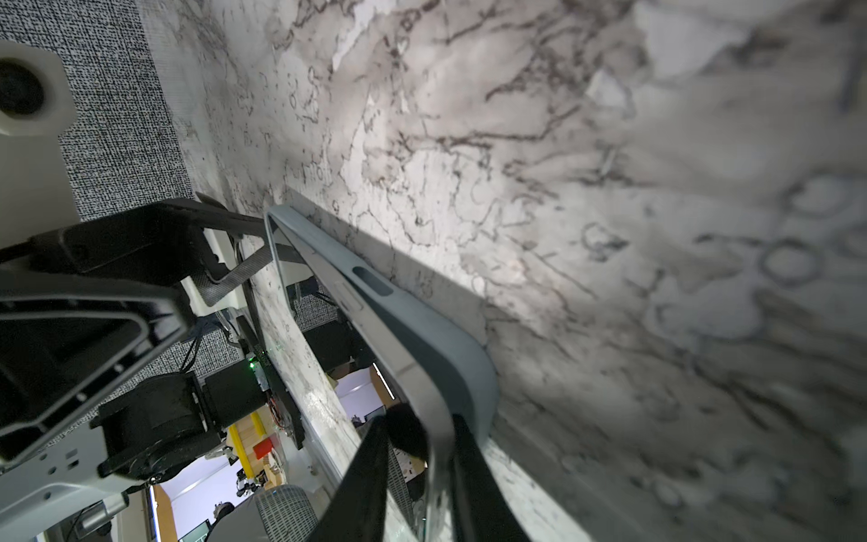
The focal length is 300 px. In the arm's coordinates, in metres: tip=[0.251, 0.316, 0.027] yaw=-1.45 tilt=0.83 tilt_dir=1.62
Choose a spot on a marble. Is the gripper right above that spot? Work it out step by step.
Marble: at (591, 170)
Going straight down, the gripper lands at: (453, 403)
Offset right in the picture ≈ 0.029 m
Offset up in the picture ≈ 0.077 m
Picture right, in the arm's axes = (cos(yaw), sin(yaw)) = (cos(-1.45), sin(-1.45)) = (0.121, -0.993)
Picture up, in the arm's axes = (-sin(yaw), cos(yaw)) = (0.993, 0.121)
Move = offset right * picture right + offset up * picture up = 0.029 * (0.121, -0.993) + 0.077 * (0.993, 0.121) = (0.080, -0.019) m
Target = tip + move = (0.251, 0.316) + (0.080, -0.019) = (0.331, 0.297) m
Distance to move = sqrt(0.080^2 + (-0.019)^2) = 0.082 m
Lined up (within 0.02 m)? 0.082 >= 0.02, so no
